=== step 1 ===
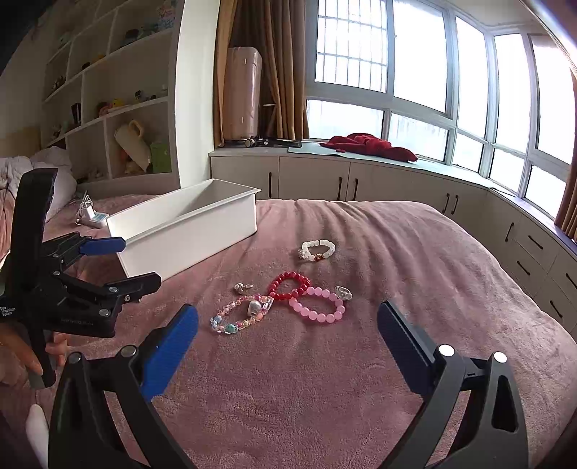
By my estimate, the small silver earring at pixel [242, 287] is 32.8cm from the camera.
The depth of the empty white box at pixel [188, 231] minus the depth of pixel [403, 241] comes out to -7.4cm.
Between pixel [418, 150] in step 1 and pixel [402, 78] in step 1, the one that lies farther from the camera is pixel [418, 150] in step 1.
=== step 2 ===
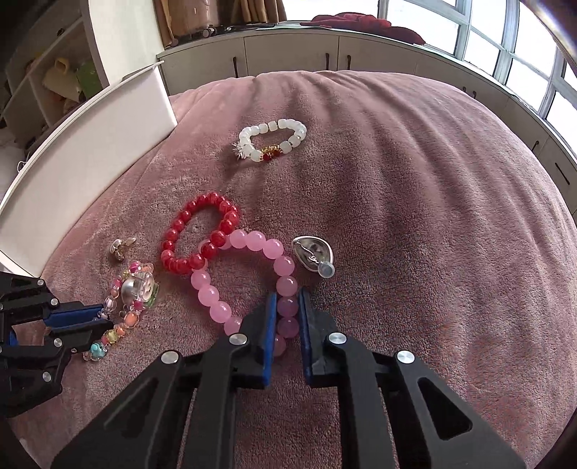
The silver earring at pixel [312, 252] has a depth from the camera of 11.8cm.
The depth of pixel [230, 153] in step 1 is 103.0cm.
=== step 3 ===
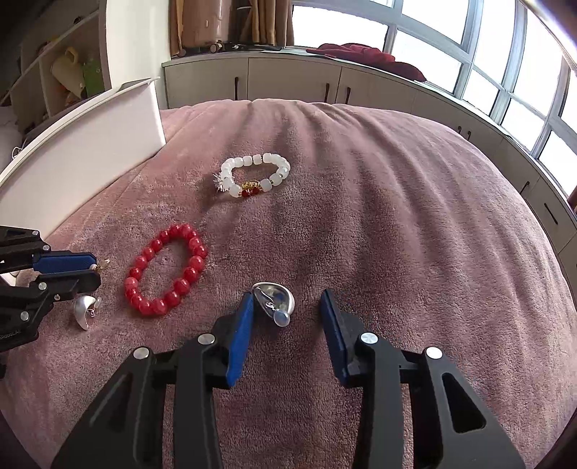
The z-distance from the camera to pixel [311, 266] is 13.3cm.
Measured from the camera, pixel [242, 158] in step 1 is 103.2cm away.
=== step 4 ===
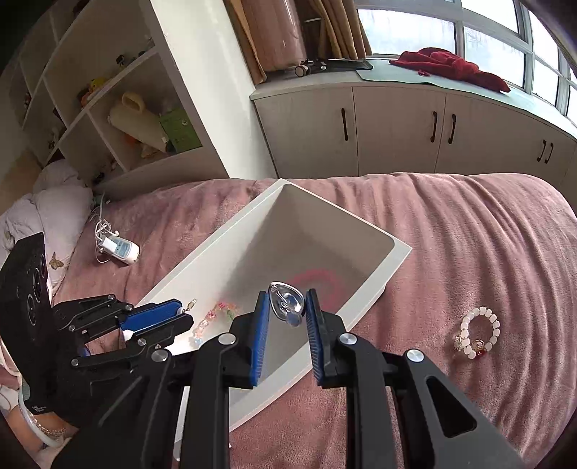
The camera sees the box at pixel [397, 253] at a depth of 17.4cm.
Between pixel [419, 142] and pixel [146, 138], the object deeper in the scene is pixel [419, 142].
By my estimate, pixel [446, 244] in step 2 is 11.4cm from the camera.
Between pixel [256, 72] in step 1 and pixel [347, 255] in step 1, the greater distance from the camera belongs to pixel [256, 72] in step 1.
